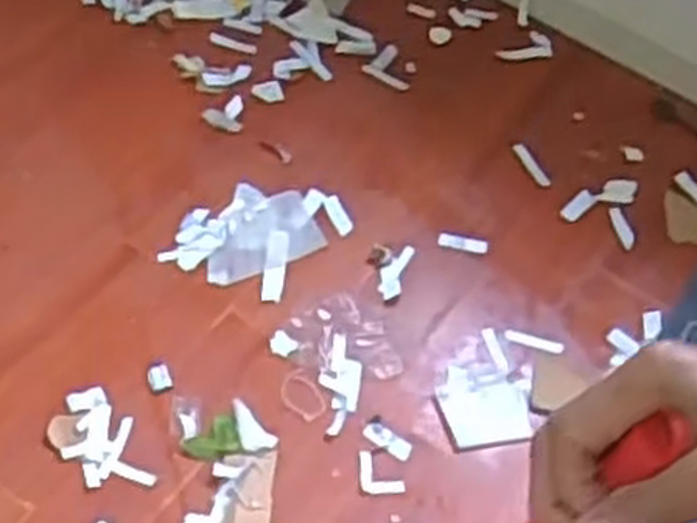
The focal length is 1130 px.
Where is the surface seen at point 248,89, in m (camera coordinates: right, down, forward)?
(-0.170, -0.290, 1.919)

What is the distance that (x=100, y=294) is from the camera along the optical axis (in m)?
1.632

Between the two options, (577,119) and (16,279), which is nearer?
(16,279)

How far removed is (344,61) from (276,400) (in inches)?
27.06

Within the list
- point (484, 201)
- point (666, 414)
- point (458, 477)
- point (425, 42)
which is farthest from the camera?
point (425, 42)

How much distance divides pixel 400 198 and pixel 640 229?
382 millimetres

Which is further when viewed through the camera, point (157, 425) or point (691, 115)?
point (691, 115)

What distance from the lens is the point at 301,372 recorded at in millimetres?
1587

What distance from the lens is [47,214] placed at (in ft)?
5.609

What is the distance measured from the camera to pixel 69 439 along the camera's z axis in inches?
59.59

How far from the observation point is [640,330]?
5.605 ft

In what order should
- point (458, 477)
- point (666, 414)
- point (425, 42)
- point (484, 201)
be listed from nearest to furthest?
point (666, 414), point (458, 477), point (484, 201), point (425, 42)

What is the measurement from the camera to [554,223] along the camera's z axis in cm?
179.9

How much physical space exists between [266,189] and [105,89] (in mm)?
330

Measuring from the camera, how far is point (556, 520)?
1.451 ft

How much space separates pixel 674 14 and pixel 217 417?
3.210 feet

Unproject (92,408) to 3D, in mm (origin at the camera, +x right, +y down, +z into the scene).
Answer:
(-354, 203, 1541)

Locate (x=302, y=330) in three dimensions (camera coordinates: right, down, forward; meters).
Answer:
(-0.067, 0.101, 1.627)

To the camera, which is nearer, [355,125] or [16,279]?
[16,279]

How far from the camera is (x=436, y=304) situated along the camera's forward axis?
1.686 metres

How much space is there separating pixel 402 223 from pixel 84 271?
1.629ft

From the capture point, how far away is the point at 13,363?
1.567 m

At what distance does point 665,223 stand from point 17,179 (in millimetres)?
1015
